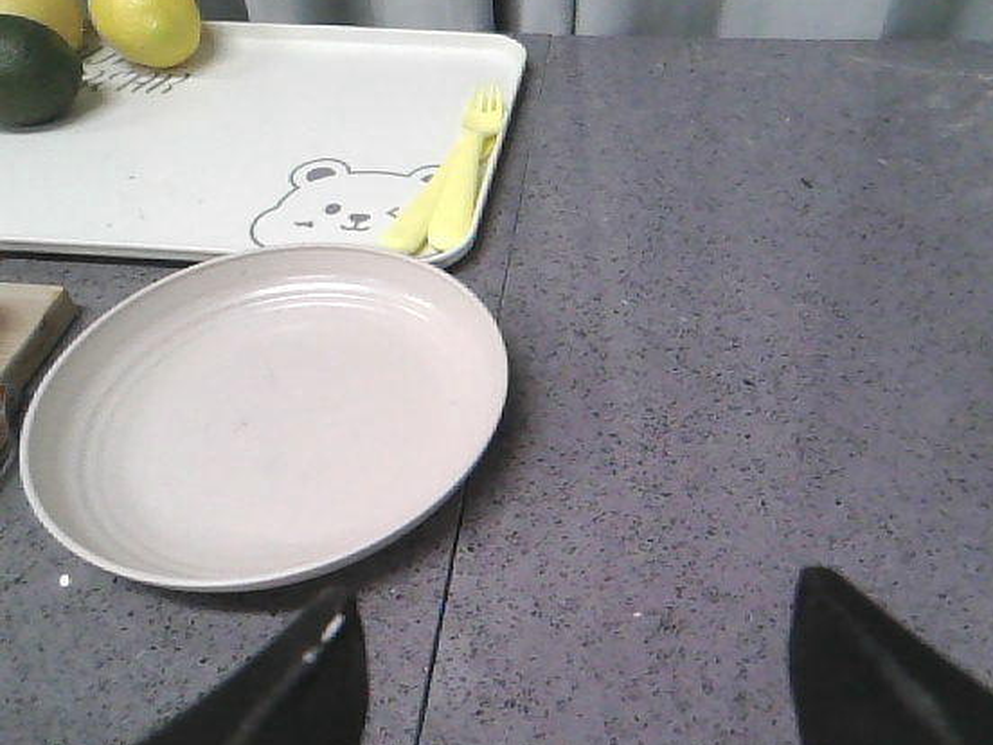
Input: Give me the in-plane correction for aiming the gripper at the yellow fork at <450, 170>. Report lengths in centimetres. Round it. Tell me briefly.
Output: Jog 8 cm to the left and 2 cm up.
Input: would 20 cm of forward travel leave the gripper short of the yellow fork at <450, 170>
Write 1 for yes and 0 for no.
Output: 1
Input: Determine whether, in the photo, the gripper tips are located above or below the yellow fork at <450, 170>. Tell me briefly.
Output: The gripper tips appear below the yellow fork at <450, 170> in the photo.
